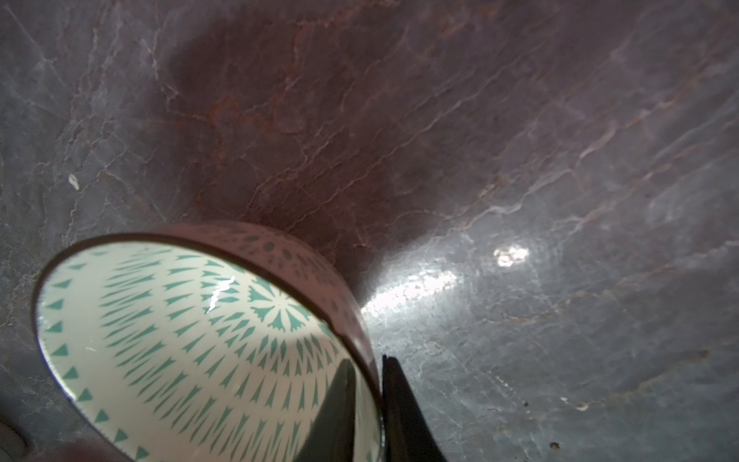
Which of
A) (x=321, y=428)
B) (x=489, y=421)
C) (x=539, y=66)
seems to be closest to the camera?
(x=321, y=428)

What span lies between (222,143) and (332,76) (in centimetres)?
5.7

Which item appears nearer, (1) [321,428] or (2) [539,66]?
(1) [321,428]

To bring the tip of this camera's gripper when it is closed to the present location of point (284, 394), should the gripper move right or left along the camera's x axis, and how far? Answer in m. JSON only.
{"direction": "left", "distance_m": 0.040}

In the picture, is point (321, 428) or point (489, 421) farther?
point (489, 421)

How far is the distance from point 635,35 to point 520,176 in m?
0.05

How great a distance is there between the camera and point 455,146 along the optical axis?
10.1 centimetres

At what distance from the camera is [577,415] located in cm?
14.0

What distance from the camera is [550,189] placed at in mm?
101

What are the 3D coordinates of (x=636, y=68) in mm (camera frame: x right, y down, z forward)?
(88, -48, 84)

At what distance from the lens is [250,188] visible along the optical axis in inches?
4.75

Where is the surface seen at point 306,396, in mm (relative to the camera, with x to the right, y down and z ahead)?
(-28, 77, 126)

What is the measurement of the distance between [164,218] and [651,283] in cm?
22.7

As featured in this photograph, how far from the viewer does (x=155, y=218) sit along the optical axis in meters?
0.14

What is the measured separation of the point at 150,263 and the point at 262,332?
6.0 centimetres

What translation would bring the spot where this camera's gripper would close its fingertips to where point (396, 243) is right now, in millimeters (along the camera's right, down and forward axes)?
(14, -43, 24)

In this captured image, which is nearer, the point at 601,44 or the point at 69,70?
the point at 601,44

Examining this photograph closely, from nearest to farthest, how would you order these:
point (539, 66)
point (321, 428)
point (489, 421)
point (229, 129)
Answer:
point (321, 428) < point (539, 66) < point (229, 129) < point (489, 421)

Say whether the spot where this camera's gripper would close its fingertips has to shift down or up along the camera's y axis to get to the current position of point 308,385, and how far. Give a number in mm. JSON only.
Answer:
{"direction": "down", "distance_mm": 22}

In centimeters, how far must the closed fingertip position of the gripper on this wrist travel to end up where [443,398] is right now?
8.3

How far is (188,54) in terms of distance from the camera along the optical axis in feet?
0.34

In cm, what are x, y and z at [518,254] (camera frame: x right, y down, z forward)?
(6.7, 1.2, 11.3)

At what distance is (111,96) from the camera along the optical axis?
0.12 meters

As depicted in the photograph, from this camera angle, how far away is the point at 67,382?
8.7cm

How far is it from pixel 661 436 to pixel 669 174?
0.445 ft

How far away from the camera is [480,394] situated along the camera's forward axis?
0.14 m

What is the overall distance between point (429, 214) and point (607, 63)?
0.07 metres
